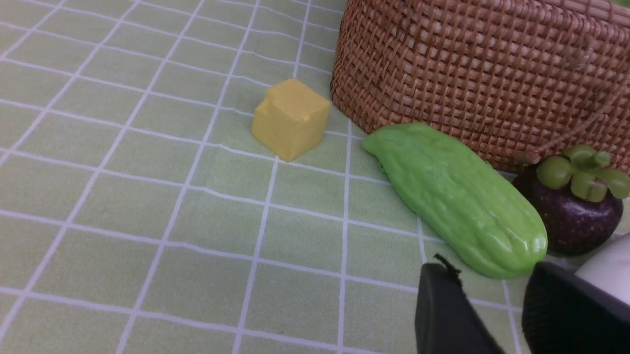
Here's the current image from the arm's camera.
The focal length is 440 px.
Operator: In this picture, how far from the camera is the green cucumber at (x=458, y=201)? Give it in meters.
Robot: 0.257 meters.
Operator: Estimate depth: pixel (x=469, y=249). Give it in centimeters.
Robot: 25.8 centimeters.
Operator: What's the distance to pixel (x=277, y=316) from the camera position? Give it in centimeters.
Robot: 21.9 centimeters.
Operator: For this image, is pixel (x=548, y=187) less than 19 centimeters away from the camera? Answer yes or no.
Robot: No.
